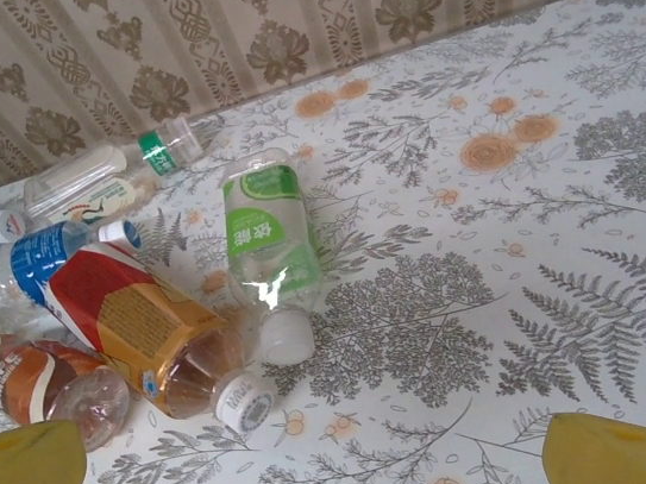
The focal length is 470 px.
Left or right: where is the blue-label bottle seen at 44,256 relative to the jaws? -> Left.
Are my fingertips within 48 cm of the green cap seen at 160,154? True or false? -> True.
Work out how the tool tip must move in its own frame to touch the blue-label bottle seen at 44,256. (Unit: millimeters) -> Left 200 mm / down 73 mm / forward 252 mm.
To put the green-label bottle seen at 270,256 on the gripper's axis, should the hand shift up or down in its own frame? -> Down.
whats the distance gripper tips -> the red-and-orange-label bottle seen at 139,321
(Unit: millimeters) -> 211 mm.
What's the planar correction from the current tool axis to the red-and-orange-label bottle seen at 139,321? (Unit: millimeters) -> Left 101 mm / down 79 mm.
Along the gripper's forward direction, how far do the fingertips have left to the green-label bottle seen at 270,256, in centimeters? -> 19.6 cm.
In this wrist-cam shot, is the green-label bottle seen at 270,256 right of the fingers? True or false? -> False.
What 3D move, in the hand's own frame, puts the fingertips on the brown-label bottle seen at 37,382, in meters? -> Left 0.162 m / down 0.111 m / forward 0.151 m.
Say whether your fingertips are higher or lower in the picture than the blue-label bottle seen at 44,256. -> Lower.
